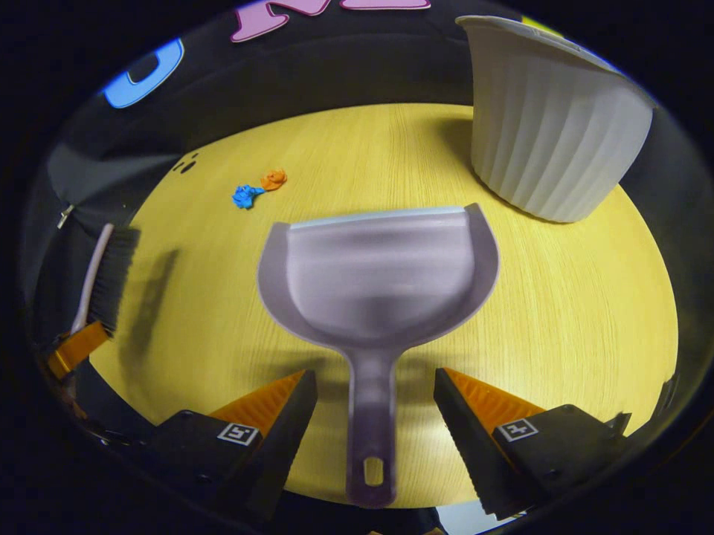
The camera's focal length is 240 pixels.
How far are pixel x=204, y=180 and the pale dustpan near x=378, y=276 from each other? about 16.7 inches
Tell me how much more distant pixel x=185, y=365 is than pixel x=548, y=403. about 3.0 inches
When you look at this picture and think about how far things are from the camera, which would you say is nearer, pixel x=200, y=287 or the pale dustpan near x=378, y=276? the pale dustpan near x=378, y=276
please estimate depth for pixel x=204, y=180 about 14.9 inches
